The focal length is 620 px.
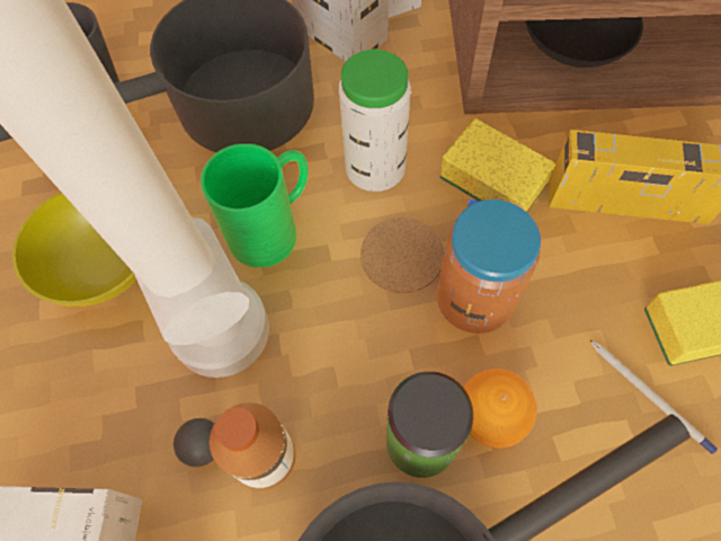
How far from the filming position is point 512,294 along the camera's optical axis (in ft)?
1.771

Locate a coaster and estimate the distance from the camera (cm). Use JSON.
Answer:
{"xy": [401, 255], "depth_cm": 66.1}

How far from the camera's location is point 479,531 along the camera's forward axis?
473 millimetres

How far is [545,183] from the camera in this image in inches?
26.88

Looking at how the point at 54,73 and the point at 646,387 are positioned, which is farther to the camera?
the point at 646,387

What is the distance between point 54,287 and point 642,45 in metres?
0.737

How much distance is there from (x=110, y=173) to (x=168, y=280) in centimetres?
12.9

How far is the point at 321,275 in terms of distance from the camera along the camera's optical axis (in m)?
0.658

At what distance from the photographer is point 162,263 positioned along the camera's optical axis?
433mm

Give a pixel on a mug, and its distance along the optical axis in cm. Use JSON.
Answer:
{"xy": [246, 187], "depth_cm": 65.2}

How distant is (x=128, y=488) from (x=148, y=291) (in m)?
0.199

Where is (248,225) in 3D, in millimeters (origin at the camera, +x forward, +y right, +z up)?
(584, -104, 42)

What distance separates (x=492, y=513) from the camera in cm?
55.1

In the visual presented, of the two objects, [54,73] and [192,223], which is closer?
[54,73]

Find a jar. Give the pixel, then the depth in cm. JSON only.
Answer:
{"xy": [487, 265], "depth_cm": 50.9}

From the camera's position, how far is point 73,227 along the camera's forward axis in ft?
2.210

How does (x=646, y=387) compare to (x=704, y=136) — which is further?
(x=704, y=136)

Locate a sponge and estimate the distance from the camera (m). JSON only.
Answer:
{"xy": [710, 320], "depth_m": 0.582}

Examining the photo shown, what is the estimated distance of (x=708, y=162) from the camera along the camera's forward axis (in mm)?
601

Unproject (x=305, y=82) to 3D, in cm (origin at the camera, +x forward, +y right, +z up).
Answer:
(69.6, -6.1, 20.9)

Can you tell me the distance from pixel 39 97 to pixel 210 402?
1.246ft
